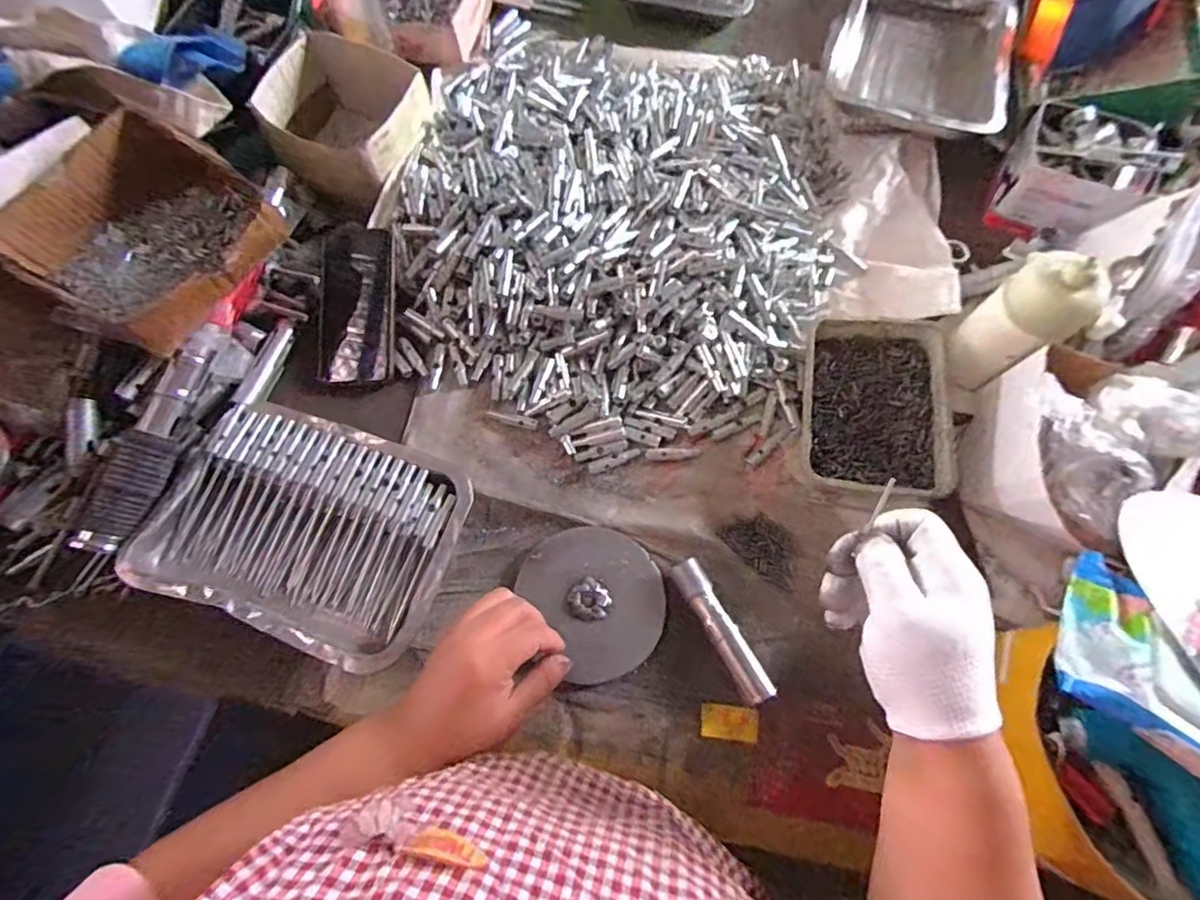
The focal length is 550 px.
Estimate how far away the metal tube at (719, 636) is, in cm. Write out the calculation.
Edge pixels: (680, 562), (764, 702)
Actual size ≈ 13.4 cm
Apparent size = √((764 − 680)² + (702 − 562)²) = 163 px
Depth = focal length × actual size / apparent size = 550 × 13.4 / 163 = 45.2 cm
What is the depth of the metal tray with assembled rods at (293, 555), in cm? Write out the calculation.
Edge pixels: (173, 481), (439, 587)
Actual size ≈ 24.8 cm
Apparent size = √((439 − 173)² + (587 − 481)²) = 286 px
Depth = focal length × actual size / apparent size = 550 × 24.8 / 286 = 47.7 cm
